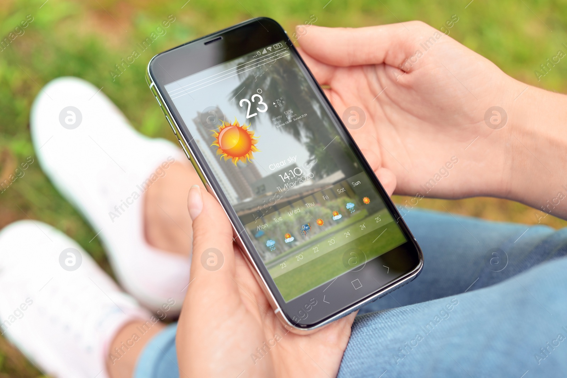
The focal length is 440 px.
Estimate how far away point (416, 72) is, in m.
0.235
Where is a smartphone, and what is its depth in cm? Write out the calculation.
Location: (285, 174)
Edges: (198, 40), (366, 303)
Span in the image = sqrt((366 - 198)^2 + (303 - 40)^2) = 312 px
Actual span: about 15.1 cm
Depth = focal length * actual span / span in the image = 440 * 15.1 / 312 = 21.3 cm
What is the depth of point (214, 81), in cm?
21.7
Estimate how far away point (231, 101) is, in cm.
21.7
